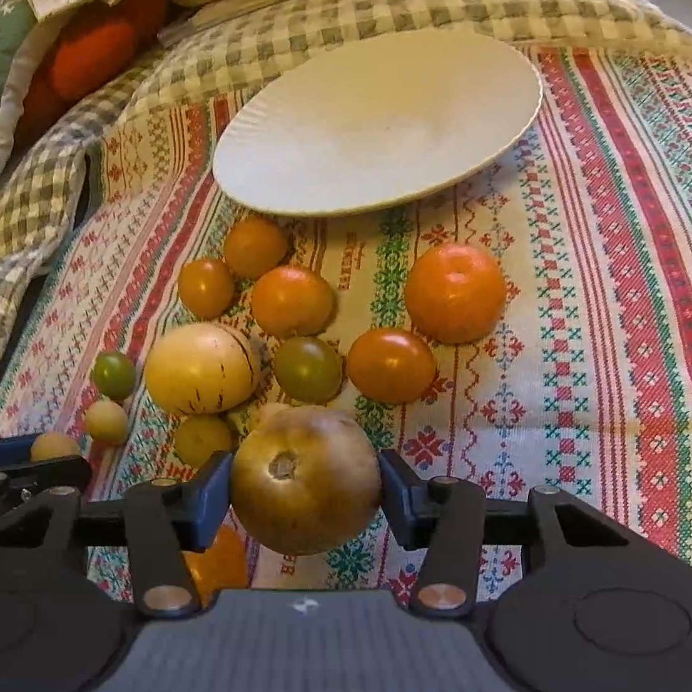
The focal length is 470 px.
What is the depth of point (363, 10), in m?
0.317
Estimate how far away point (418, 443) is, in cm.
18.6
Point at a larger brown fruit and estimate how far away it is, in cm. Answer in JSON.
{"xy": [305, 474], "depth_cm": 11.7}
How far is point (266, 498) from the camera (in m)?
0.117
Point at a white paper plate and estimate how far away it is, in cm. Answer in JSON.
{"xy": [381, 121], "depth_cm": 30.0}
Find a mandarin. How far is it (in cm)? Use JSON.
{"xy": [455, 288], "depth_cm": 17.8}
